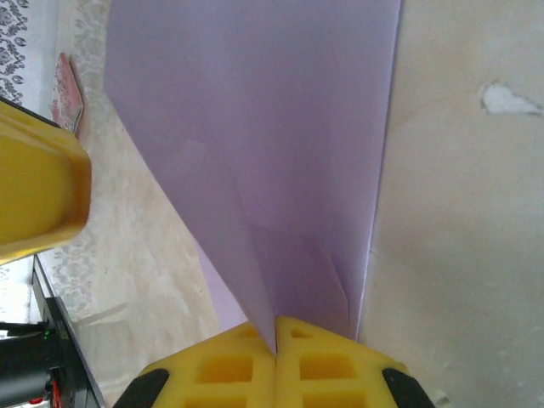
1. Report the depth value at the paper at (280, 127).
10.9 centimetres
2. What distance separates the point at (60, 342) from the camera?
33.2 centimetres
3. Given the point at (410, 255) and the point at (194, 91), return the one farther from the camera.
the point at (194, 91)
4. I want to know how far the point at (223, 228) is from the camera.
12.8 centimetres
5. Which is nearest the camera out of the point at (308, 333) and the point at (18, 342)?
the point at (308, 333)
